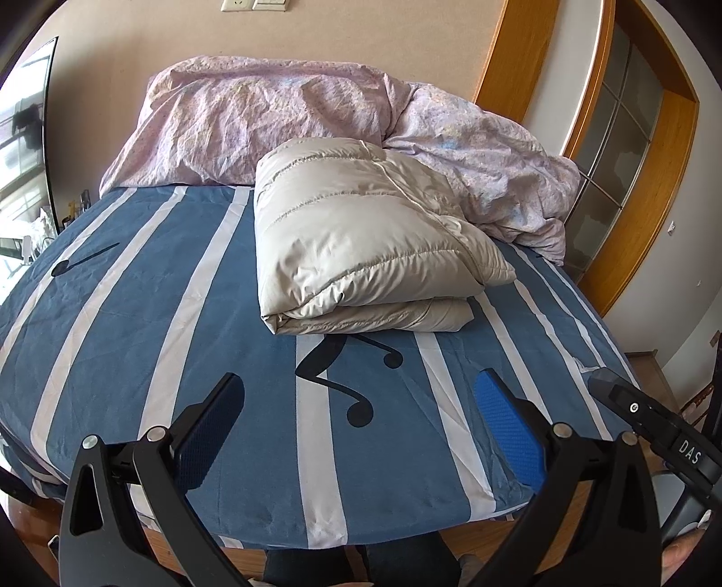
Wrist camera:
Please compute the straight-line distance between the crumpled pink duvet @ 280,118 and the folded beige puffer jacket @ 361,239. -> ~363 mm
Less than 200 mm between the lens and the folded beige puffer jacket @ 361,239? (Y/N) -> N
Tell me how far it is between the spot at 199,430 and the bed @ 136,307. -> ~251 mm
